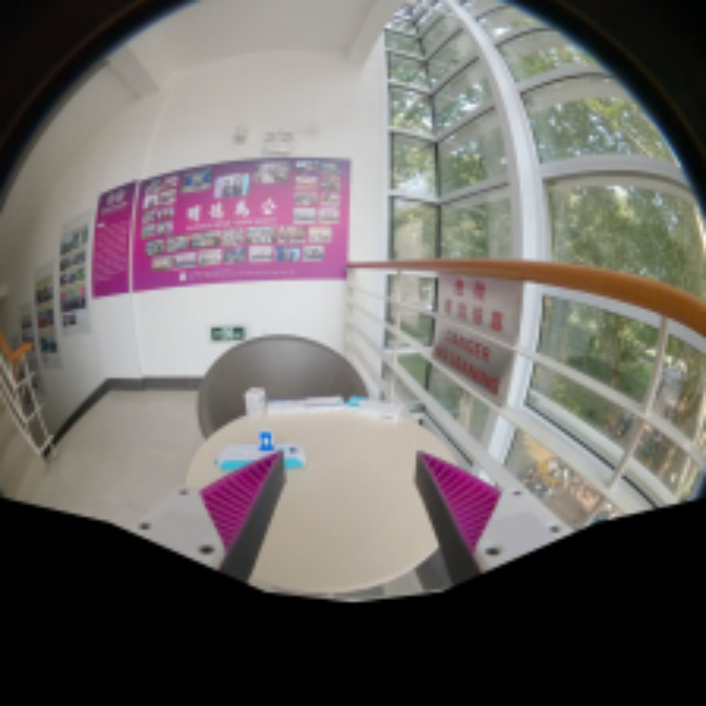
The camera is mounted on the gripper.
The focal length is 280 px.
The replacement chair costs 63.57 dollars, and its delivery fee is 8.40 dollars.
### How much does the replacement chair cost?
The replacement chair costs 63.57 dollars.

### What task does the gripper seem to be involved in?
It seems to be getting ready to pick up or arrange small items on a table.

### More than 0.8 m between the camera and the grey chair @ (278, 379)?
Yes

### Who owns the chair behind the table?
Can't tell from the photo.

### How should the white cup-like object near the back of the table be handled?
Grip it gently and keep it upright.

